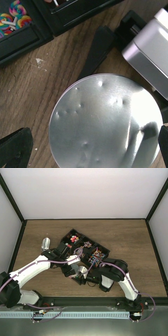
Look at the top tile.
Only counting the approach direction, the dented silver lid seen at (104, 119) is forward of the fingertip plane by 0.6 cm.
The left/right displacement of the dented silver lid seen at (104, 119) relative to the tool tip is 0.6 cm to the right.
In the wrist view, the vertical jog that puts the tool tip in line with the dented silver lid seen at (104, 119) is 0.9 cm up.
